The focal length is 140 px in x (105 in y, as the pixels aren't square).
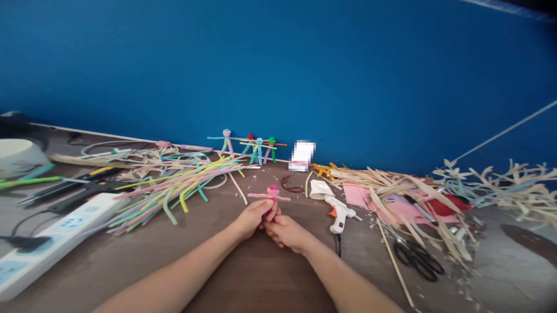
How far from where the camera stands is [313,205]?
1.375 feet

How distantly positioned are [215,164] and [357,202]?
48.5cm

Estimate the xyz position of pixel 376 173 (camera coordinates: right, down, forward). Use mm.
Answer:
(369, 102, 569)

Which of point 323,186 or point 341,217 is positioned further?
point 323,186

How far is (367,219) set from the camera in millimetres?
407

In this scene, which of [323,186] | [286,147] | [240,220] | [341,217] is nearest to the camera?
[240,220]

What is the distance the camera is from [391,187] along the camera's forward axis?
509 mm

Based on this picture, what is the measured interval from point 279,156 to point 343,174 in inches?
10.45

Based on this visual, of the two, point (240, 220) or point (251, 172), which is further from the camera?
point (251, 172)

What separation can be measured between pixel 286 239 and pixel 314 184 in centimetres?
23.7

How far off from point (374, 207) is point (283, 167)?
0.342 meters

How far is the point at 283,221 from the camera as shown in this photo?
0.962 ft

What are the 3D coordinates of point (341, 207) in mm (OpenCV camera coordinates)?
(159, 203, 402)

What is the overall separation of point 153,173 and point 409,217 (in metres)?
0.781

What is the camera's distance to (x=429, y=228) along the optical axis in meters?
0.410

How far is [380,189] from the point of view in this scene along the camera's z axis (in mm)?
505

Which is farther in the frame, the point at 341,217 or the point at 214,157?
the point at 214,157

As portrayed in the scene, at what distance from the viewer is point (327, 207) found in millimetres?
417

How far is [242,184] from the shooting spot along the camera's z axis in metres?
0.443

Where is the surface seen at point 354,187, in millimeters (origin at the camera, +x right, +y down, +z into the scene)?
(256, 162, 519)

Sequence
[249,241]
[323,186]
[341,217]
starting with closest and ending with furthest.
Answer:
[249,241]
[341,217]
[323,186]

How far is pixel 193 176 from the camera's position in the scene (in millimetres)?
396

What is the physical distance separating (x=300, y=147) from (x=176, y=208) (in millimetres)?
398
